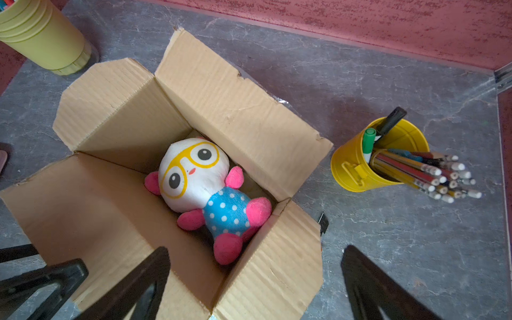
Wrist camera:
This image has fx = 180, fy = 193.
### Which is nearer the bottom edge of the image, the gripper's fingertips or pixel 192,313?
Pixel 192,313.

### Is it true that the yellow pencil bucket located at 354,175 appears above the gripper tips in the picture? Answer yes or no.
Yes.

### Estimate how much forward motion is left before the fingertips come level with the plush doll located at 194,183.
About 16.6 centimetres.

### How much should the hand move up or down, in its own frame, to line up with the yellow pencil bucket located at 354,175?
Down 6.7 centimetres.

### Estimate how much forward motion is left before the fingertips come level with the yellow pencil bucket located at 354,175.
About 17.8 centimetres.

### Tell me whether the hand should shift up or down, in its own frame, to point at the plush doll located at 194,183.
Down.

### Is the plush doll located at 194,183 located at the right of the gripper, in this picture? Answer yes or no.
No.

